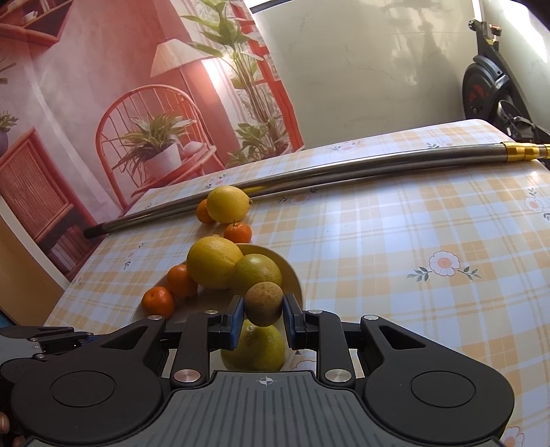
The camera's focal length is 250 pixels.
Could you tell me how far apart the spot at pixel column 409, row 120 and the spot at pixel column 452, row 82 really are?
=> 375 millimeters
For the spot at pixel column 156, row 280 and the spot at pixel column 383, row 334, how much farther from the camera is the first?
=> 265 millimeters
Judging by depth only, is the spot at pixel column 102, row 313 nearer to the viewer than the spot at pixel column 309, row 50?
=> yes
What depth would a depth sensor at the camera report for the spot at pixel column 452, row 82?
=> 898 millimeters
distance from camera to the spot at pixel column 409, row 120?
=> 1141 millimeters
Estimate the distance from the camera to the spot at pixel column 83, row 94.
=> 560 millimeters
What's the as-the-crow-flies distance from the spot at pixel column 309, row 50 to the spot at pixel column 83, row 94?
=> 1062 millimeters
